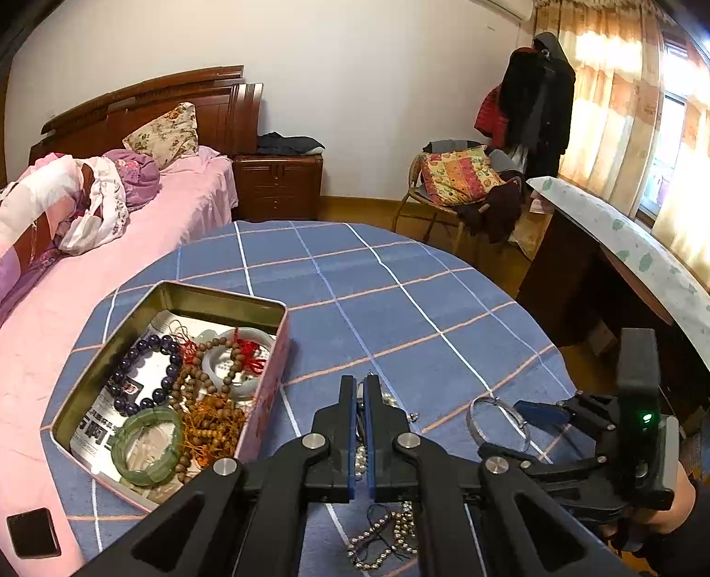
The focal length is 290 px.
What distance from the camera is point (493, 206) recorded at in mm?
1205

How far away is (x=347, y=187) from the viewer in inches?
82.81

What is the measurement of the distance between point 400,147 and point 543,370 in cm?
208.2

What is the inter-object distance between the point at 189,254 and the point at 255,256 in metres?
0.097

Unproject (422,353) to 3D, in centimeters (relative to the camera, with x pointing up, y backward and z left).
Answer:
(-6.6, -28.2, -6.9)

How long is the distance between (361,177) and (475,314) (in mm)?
1949

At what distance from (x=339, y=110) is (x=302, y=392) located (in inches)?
78.67

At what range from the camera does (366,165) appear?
79.80 inches

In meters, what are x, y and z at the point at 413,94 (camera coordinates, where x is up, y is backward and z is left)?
(1.434, -1.726, -0.422)

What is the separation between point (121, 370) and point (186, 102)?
5.732 feet

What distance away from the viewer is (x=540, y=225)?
6.139 ft

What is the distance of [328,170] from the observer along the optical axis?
78.18 inches

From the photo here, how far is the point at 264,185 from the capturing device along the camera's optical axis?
1.557 metres

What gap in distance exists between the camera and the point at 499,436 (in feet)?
0.676

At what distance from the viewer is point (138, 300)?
0.874 feet

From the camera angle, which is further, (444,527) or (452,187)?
(452,187)

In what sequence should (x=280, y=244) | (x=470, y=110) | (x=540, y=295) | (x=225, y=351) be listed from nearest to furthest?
(x=225, y=351) < (x=280, y=244) < (x=540, y=295) < (x=470, y=110)

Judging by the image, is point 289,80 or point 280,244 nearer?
point 280,244

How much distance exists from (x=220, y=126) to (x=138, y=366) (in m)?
1.694

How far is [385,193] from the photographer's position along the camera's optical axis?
2.201 meters

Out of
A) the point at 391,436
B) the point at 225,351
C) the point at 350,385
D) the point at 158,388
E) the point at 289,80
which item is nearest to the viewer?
the point at 391,436

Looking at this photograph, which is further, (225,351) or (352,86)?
(352,86)

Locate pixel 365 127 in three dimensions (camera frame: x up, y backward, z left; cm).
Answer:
(116.3, -183.6, -7.2)
